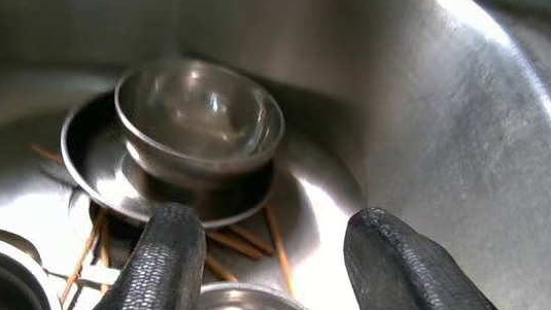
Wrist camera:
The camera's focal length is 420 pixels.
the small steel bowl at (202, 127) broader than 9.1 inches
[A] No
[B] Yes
A
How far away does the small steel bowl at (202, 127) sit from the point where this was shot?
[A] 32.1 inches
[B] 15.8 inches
B
